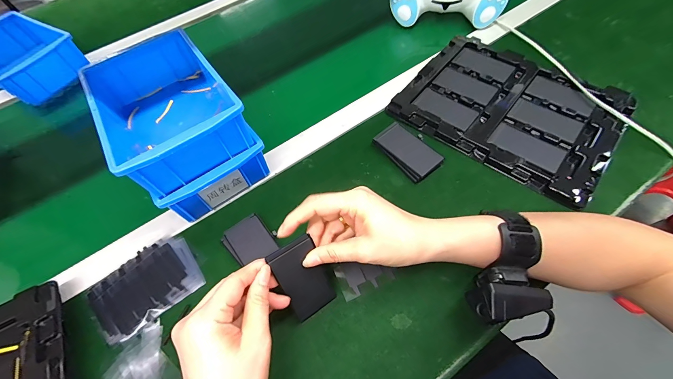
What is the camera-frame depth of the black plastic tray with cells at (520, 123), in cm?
42.2
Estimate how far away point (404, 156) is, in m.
0.389
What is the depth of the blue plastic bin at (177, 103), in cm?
34.9
